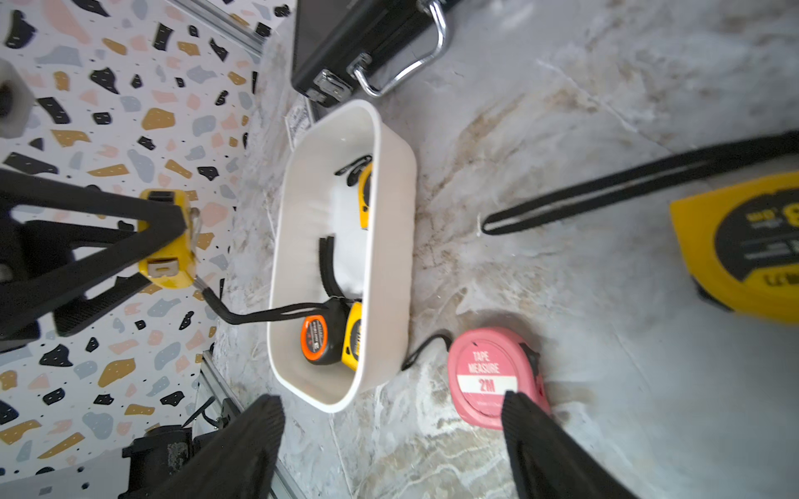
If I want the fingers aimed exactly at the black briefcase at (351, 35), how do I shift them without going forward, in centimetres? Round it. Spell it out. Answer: five centimetres left, then fourteen centimetres up
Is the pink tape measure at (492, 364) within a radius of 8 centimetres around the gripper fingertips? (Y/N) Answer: N
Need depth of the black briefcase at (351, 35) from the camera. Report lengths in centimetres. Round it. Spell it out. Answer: twenty-nine centimetres
